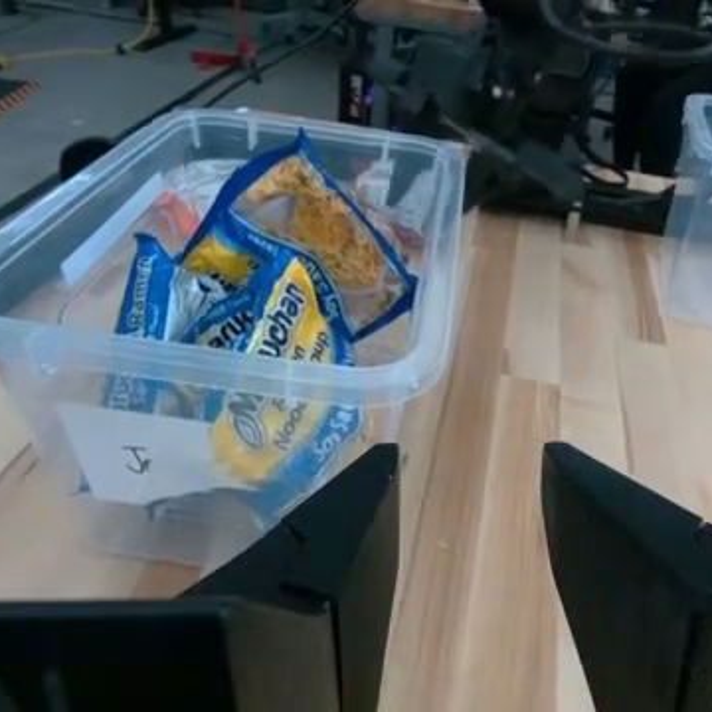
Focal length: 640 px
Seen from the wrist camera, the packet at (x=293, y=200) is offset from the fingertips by 3.3 in left.
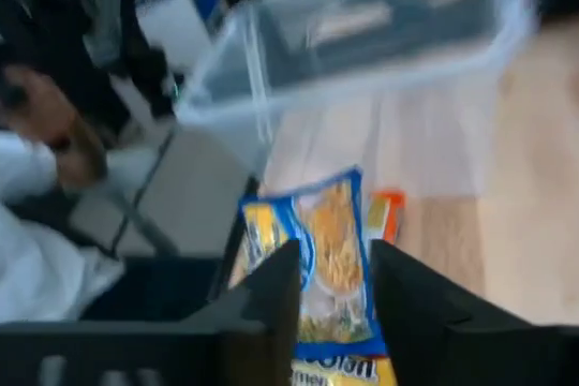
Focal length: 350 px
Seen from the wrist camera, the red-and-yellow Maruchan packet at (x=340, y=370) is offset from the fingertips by 0.5 in right.
